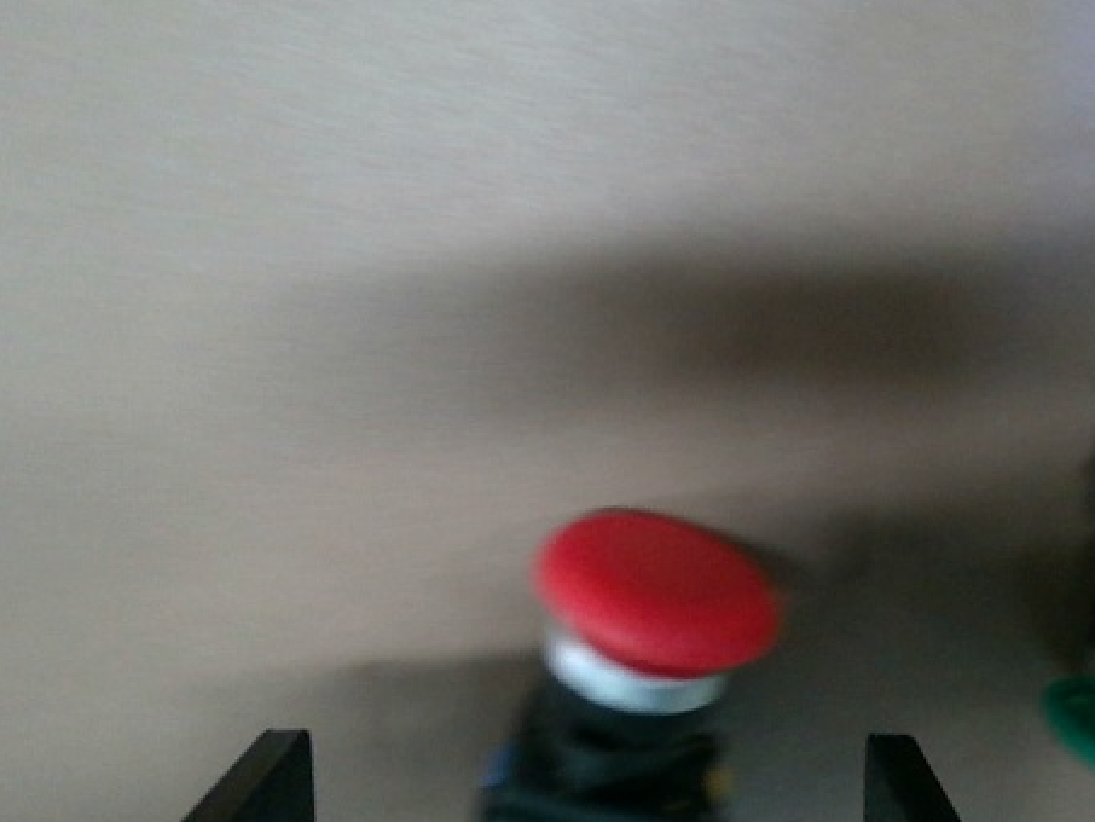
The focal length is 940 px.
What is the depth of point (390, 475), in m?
0.169
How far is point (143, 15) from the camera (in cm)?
15.1
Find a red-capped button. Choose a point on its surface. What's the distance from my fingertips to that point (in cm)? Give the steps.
Where the fingertips would meet: pixel (591, 754), depth ≈ 16.4 cm
Red-capped button: pixel (651, 588), depth ≈ 14.9 cm
Forward = object depth - fingertip depth = 14.9 - 16.4 = -1.5 cm
Right of the fingertips ≈ 1.0 cm
Down from the fingertips ≈ -3.2 cm
Distance = sqrt(forward^2 + right^2 + down^2) = sqrt((-1.5)^2 + 1.0^2 + (-3.2)^2) = 3.7 cm
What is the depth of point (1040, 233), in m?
0.158
